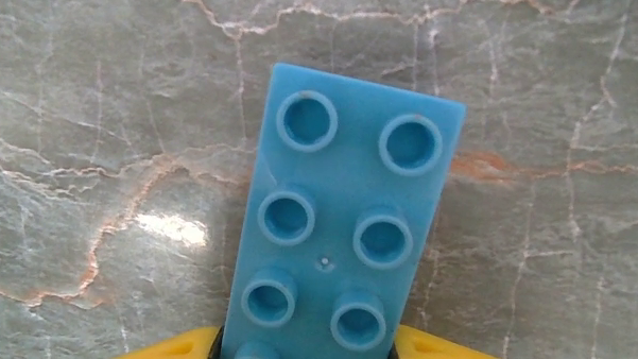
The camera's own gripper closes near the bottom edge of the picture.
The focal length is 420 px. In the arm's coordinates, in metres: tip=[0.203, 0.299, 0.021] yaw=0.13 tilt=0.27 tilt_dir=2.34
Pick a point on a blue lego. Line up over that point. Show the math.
Blue lego: at (346, 246)
Where the gripper would land: (304, 346)
Offset right in the image ≈ 0.010 m
Offset up in the image ≈ 0.030 m
Image right, in the arm's axes = (cos(yaw), sin(yaw)) = (cos(0.13), sin(0.13)) = (0.992, 0.130)
Image up, in the arm's axes = (-sin(yaw), cos(yaw)) = (-0.130, 0.992)
Move = offset right × image right + offset up × image up = 0.010 × (0.992, 0.130) + 0.030 × (-0.130, 0.992) = (0.006, 0.031) m
Target = tip + move = (0.203, 0.299) + (0.006, 0.031) = (0.209, 0.330) m
Distance to move = √(0.006² + 0.031²) = 0.032 m
Already lined up (within 0.02 m)? 0.032 ≥ 0.02, so no
